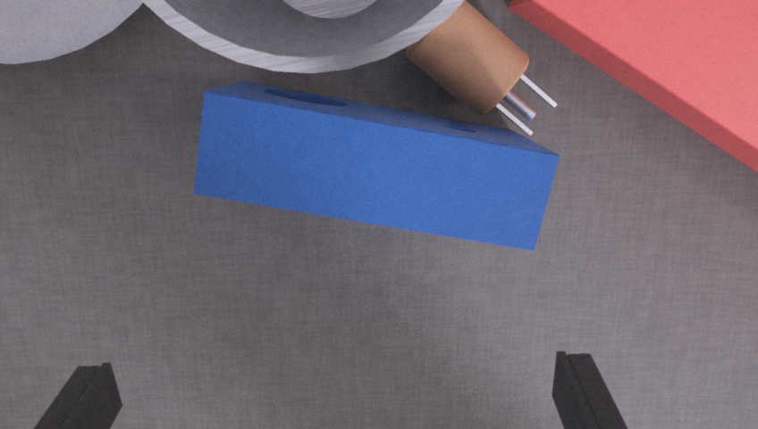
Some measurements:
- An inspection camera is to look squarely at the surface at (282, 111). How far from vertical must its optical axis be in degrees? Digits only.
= 1
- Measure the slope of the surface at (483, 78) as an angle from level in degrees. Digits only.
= 5
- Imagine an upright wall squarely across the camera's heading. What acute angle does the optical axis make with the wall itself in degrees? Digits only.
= 16
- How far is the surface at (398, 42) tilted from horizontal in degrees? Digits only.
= 0
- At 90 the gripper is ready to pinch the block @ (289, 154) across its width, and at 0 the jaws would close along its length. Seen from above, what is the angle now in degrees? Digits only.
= 12
